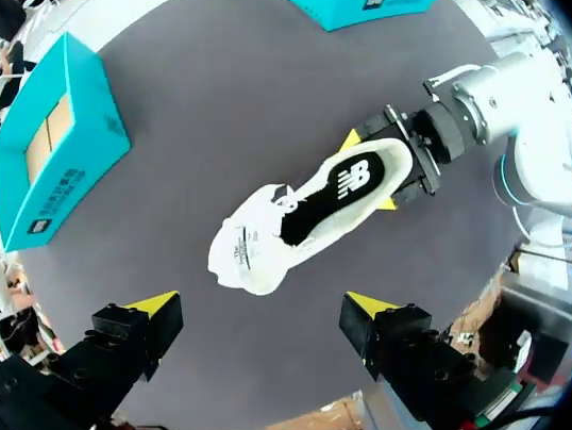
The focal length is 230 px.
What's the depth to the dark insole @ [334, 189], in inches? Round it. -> 11 inches
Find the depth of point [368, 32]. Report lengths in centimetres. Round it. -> 32 centimetres
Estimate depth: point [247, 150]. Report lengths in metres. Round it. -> 0.32 metres
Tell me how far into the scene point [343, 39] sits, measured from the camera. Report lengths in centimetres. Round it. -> 31 centimetres
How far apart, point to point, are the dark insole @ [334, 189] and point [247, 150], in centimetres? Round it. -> 14 centimetres
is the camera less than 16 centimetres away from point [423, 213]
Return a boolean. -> False
